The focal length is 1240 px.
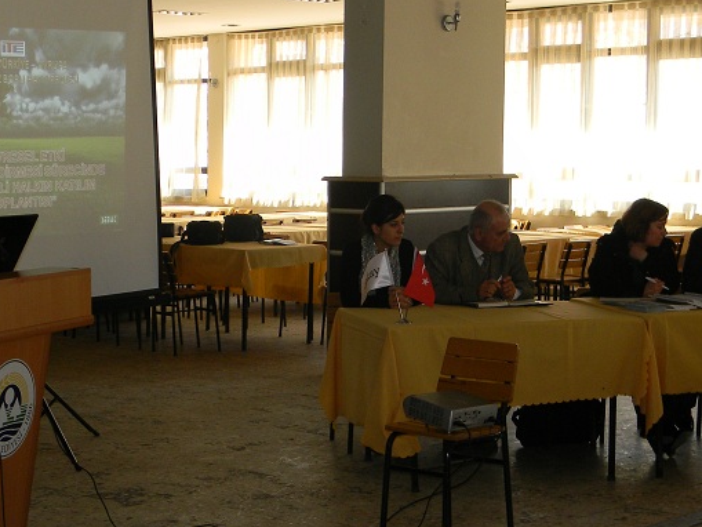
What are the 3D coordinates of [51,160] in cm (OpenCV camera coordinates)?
(-153, -53, 631)

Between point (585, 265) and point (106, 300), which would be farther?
point (585, 265)

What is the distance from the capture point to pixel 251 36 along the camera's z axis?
17930mm

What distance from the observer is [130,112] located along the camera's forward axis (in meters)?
6.61

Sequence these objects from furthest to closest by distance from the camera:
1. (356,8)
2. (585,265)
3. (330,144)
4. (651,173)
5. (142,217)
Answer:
(330,144) > (651,173) > (585,265) > (356,8) > (142,217)

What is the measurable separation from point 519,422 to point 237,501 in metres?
1.77

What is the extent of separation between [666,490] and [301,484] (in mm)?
1649

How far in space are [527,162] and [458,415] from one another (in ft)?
36.0

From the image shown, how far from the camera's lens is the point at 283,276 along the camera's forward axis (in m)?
10.6

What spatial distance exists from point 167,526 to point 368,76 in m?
5.21

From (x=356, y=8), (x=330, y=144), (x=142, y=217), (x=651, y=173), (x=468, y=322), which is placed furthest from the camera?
(x=330, y=144)

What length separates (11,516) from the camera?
393 cm

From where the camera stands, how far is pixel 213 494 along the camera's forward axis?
5447mm

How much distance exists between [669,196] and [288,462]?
361 inches

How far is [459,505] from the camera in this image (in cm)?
535

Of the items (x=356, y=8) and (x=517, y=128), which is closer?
(x=356, y=8)

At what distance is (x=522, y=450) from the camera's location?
6.41m

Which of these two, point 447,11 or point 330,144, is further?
point 330,144

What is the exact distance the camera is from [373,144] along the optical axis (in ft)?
31.0

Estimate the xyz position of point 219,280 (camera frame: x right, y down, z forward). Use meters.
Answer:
(-1.04, 0.14, 9.79)

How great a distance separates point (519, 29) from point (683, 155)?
266cm

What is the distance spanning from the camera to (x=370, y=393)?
5.44 metres

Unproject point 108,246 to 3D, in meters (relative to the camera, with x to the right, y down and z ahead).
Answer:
(-1.29, -0.09, 6.55)
